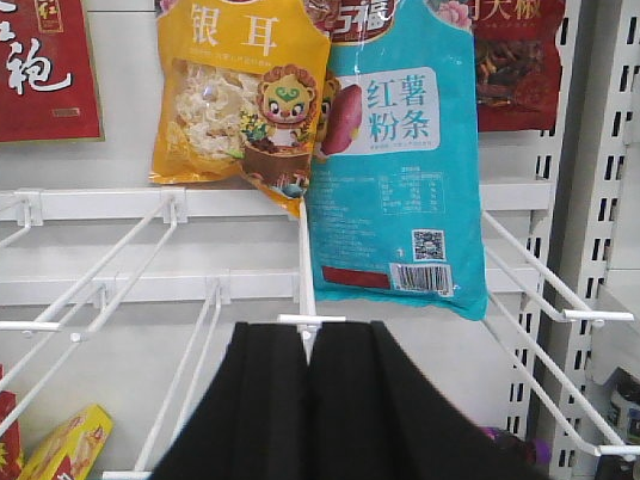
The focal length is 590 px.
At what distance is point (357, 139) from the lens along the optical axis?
529 millimetres

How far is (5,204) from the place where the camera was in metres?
0.606

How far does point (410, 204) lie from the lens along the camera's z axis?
1.751ft

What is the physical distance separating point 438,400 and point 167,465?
0.134 ft

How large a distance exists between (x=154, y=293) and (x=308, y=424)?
1.948 feet

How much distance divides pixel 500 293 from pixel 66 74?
53.4 centimetres

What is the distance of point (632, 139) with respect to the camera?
2.134ft

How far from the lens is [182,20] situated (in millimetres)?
537

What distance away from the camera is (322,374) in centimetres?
10.3

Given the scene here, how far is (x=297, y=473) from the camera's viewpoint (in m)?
0.077

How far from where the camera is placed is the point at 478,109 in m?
0.572

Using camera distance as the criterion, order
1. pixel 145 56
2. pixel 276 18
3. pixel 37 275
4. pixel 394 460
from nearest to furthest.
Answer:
pixel 394 460 < pixel 276 18 < pixel 145 56 < pixel 37 275

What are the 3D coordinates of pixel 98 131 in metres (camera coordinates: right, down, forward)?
(-0.218, -0.106, 0.569)

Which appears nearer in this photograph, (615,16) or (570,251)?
(615,16)

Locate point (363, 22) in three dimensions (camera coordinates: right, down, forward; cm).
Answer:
(3.8, -19.1, 50.7)

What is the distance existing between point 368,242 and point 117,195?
27.0 cm

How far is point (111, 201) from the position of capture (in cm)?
61.6

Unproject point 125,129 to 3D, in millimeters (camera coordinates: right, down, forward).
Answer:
(-205, -117, 612)

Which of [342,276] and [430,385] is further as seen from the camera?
[342,276]

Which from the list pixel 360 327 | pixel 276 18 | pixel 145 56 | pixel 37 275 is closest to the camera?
pixel 360 327

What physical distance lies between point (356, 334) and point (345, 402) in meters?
0.022

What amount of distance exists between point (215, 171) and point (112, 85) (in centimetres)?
14.2

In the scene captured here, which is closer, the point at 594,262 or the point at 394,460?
the point at 394,460
